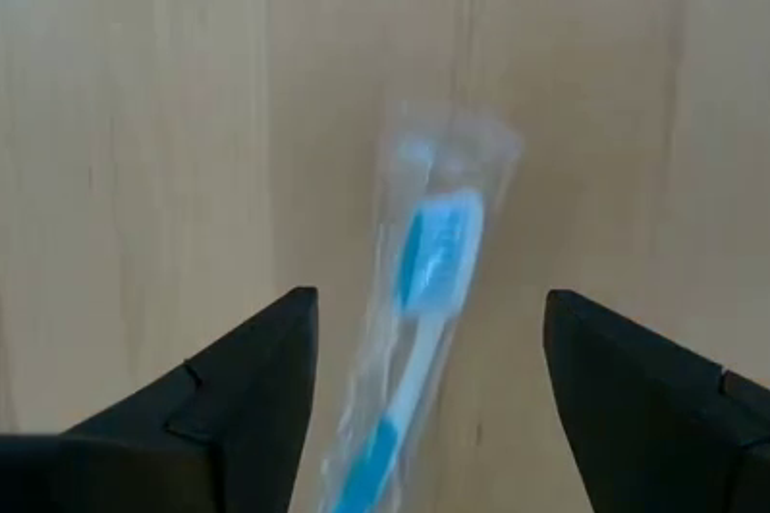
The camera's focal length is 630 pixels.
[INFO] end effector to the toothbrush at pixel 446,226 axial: 38 millimeters.
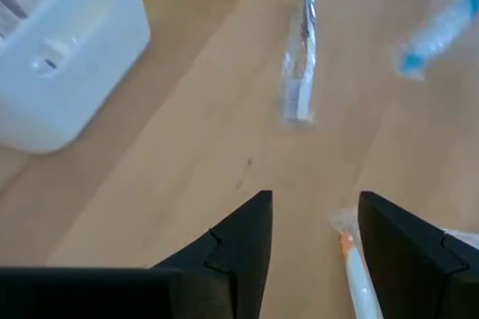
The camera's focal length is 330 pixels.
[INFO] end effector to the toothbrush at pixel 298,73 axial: 147 millimeters.
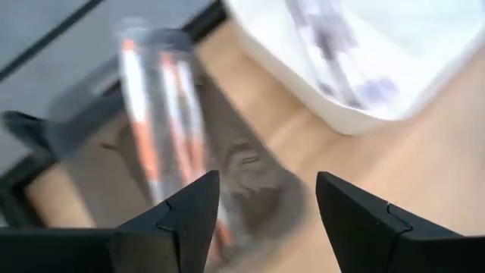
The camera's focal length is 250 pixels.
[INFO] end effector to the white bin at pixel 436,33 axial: 173 millimeters.
